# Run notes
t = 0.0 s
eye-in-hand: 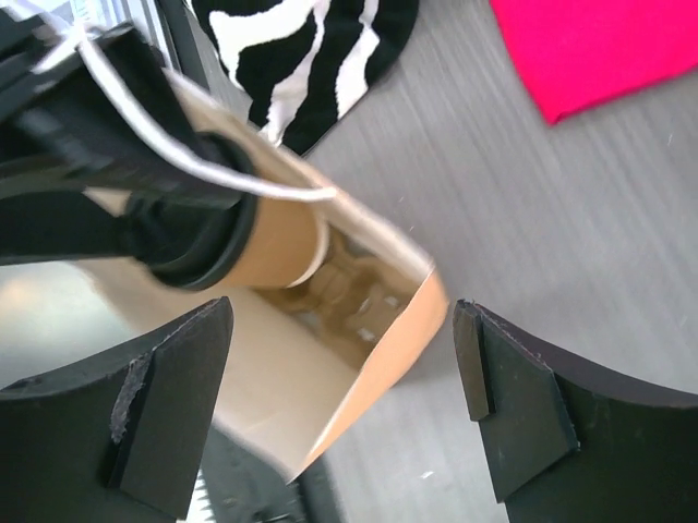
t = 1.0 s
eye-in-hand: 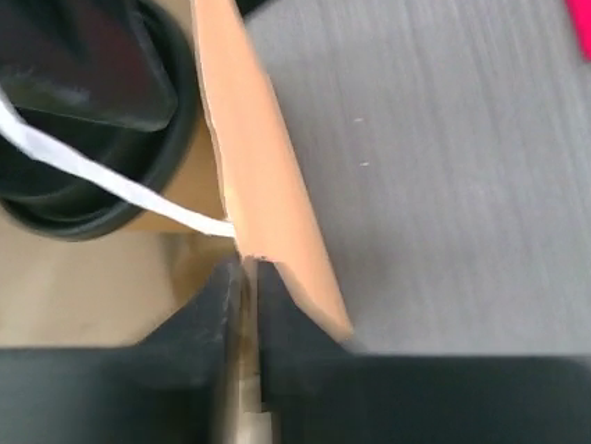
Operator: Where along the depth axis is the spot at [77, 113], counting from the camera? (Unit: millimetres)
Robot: Somewhere near 122 mm.
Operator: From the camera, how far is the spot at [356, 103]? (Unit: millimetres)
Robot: Looks like 423 mm.
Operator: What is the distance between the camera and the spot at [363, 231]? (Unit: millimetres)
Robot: 417 mm or so.
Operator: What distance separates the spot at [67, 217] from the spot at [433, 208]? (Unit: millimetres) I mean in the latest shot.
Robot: My estimate is 301 mm.
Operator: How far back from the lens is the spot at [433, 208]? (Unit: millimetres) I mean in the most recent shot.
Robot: It's roughly 414 mm from the lens.
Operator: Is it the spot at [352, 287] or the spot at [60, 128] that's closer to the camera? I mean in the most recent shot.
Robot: Should be the spot at [60, 128].
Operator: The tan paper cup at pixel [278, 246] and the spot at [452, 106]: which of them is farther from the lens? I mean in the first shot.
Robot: I'd go with the spot at [452, 106].
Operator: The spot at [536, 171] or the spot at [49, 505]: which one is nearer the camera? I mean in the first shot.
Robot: The spot at [49, 505], I think.
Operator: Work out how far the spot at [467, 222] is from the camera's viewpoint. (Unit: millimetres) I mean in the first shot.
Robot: Roughly 447 mm.
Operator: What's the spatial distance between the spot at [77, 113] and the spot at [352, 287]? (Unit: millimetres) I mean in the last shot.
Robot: Best guess: 317 mm.
